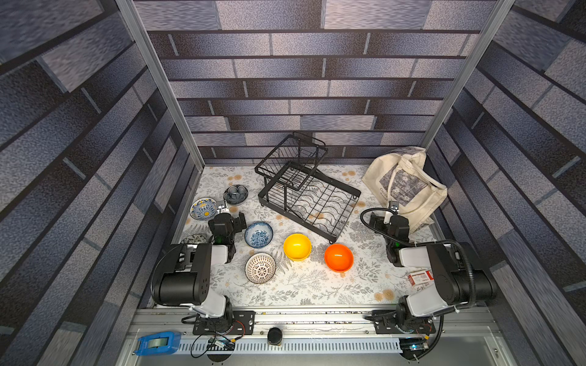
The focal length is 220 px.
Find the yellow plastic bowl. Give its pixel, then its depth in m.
(297, 247), 0.910 m
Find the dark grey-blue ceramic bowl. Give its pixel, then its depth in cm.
(234, 194), 108.2 cm
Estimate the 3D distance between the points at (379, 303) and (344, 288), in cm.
13.2
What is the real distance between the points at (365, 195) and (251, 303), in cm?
70.5
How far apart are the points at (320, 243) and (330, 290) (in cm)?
18.9
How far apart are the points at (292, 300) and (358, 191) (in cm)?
54.9
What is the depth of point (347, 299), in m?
0.80
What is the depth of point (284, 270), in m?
0.87
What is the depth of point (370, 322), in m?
0.77
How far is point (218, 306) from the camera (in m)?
0.63
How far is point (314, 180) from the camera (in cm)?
116.3
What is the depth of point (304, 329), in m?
0.74
